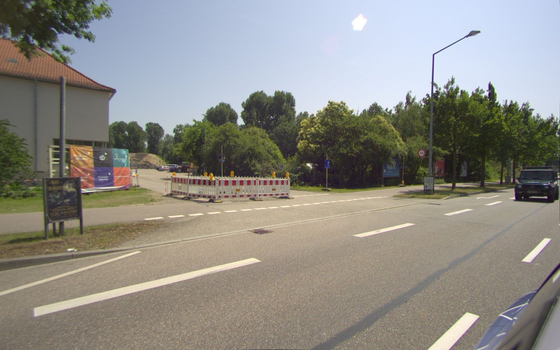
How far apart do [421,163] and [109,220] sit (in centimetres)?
3538

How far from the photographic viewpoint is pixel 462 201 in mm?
15647

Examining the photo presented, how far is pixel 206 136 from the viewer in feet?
133

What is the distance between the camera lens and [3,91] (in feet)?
72.9

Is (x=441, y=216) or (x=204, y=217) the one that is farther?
(x=441, y=216)

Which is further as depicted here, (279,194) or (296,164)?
(296,164)

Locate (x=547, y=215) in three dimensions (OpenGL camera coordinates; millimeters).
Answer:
(10108, -1566, -10812)

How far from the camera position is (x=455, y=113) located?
79.2 ft

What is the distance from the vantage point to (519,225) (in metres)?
8.67

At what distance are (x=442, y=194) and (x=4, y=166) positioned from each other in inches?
941

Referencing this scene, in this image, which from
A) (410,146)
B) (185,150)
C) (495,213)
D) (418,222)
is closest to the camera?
(418,222)

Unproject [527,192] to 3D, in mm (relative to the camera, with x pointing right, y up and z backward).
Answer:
(15011, -1186, -17305)

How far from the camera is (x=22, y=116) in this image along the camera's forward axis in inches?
903

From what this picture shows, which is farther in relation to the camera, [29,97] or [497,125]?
[497,125]

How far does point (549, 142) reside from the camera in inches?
1759

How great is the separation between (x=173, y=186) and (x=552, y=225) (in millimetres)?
15954

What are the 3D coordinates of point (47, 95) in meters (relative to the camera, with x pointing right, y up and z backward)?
(-18.80, 6.01, -23.77)

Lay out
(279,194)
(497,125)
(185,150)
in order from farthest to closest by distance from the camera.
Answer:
(185,150), (497,125), (279,194)

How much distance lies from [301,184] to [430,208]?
16.7 meters

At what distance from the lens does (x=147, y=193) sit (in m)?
17.9

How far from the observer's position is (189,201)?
45.1 ft

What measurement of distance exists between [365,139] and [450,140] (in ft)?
22.8

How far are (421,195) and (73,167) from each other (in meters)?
20.5
